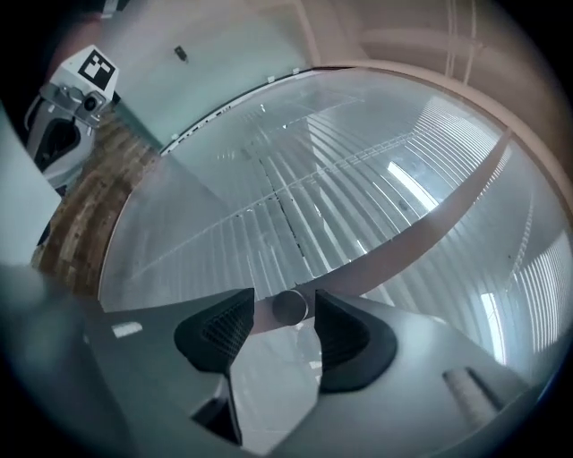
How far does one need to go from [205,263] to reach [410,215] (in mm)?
330

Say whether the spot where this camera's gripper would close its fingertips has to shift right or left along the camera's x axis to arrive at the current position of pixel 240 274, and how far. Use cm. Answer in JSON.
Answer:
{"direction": "left", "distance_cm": 5.8}

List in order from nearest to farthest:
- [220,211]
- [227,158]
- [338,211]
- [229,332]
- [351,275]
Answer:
[229,332], [351,275], [338,211], [220,211], [227,158]

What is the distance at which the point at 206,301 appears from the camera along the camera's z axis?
62mm

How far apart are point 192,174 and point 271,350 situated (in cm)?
49.6

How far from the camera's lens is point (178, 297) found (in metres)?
0.193

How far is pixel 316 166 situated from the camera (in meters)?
0.242

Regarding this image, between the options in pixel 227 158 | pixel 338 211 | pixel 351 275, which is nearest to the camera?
pixel 351 275

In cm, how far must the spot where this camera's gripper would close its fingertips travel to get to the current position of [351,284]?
7.7

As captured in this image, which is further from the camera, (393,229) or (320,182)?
(320,182)

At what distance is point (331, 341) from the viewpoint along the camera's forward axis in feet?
0.211

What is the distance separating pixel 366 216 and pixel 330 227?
0.176 feet

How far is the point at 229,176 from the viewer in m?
0.309

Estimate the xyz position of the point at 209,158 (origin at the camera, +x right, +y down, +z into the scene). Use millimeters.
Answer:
(-251, -221, 397)

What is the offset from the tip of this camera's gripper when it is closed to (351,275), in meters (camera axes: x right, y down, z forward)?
(0.076, 0.000, 0.021)

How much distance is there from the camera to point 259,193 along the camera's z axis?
0.251 metres

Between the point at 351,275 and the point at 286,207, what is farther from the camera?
the point at 286,207

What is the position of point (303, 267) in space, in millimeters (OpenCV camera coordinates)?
(23, 54, 166)

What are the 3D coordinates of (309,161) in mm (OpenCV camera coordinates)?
(50, -126, 256)

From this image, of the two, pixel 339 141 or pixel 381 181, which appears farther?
pixel 339 141

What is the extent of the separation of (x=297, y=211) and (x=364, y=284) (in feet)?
0.441

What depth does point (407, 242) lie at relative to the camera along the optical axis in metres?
0.123

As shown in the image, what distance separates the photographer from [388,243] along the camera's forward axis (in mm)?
131

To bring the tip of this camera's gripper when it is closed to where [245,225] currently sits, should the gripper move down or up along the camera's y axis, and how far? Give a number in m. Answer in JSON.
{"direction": "up", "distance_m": 0.050}

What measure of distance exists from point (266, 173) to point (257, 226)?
4.86 inches

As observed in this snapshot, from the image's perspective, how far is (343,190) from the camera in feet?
0.661

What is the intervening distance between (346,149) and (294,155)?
0.113 metres
